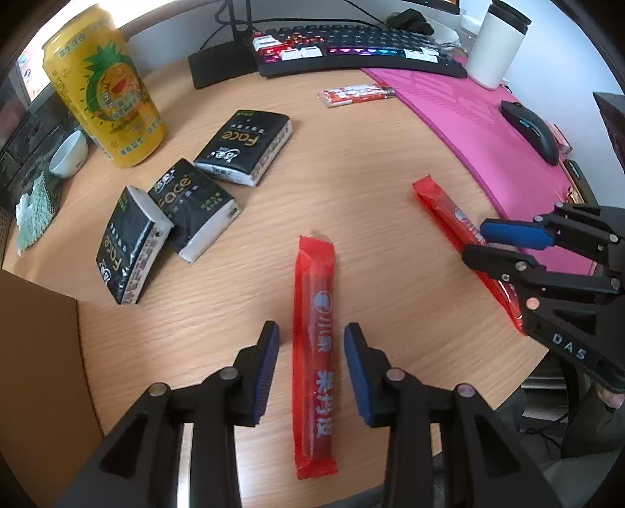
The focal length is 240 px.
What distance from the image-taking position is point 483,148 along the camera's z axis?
0.17 m

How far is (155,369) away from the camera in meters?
0.12

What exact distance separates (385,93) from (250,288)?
220mm

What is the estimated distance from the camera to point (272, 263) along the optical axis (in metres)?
0.14

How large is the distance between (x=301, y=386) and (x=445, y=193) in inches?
5.94

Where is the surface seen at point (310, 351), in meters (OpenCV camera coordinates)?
(0.000, 0.042, 0.113)

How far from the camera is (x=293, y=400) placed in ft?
0.37

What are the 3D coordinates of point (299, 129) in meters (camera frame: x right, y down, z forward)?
(-0.009, -0.112, 0.174)

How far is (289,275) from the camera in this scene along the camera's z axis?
0.447ft

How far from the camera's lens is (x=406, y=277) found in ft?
0.45

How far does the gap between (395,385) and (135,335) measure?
153 millimetres

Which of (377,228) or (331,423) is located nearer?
(331,423)

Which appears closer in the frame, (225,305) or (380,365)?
(380,365)

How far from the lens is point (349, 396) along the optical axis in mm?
116

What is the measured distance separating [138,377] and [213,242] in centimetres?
10.5

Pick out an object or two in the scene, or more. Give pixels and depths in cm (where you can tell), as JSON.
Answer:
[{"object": "tissue packs", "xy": [242, 148], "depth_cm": 13.9}, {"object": "yellow can", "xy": [105, 90]}]

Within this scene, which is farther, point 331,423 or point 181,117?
point 181,117

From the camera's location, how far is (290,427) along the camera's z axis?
110 mm
